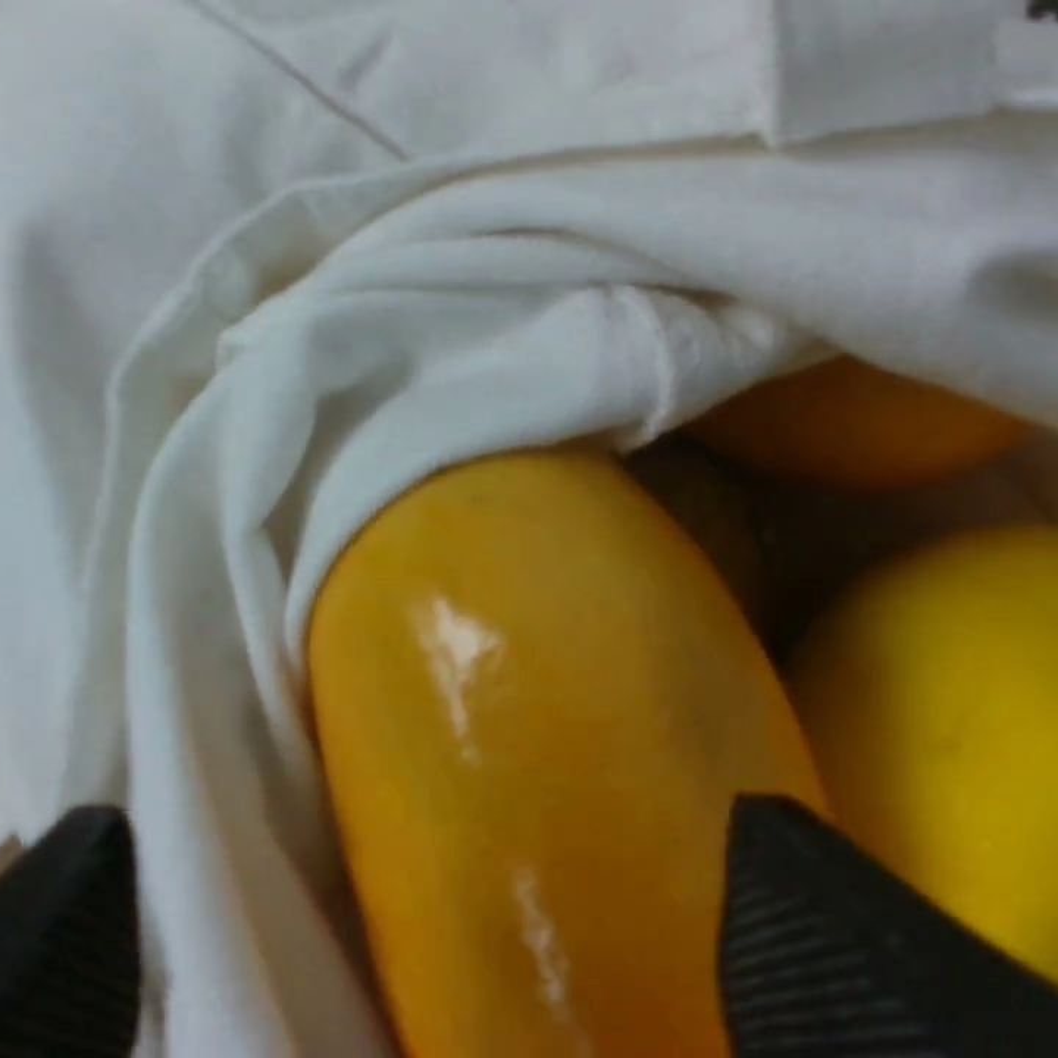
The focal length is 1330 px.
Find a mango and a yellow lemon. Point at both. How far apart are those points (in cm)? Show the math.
Mango: pixel (531, 704), depth ≈ 16.6 cm
Yellow lemon: pixel (1014, 748), depth ≈ 18.2 cm
Gap across the image ≈ 6.8 cm
Depth gap = 18.2 − 16.6 = 1.6 cm
Distance = √(gap across the image² + depth gap²) = √(6.8² + 1.6²) = 7.0 cm
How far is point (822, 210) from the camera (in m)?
0.17
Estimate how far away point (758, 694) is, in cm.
17.4
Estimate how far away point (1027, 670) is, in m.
0.18
